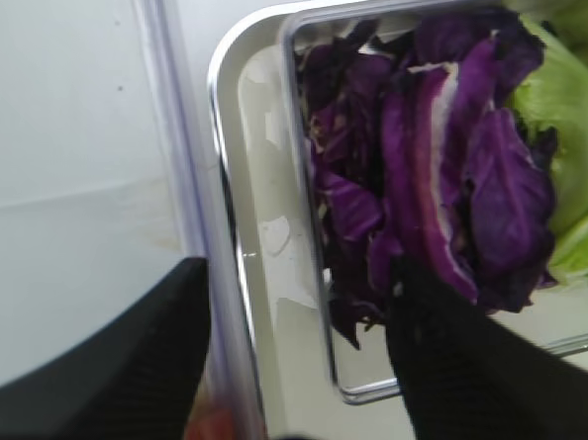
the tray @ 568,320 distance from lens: 232 mm
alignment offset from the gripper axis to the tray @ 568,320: right: 129 mm and down: 77 mm
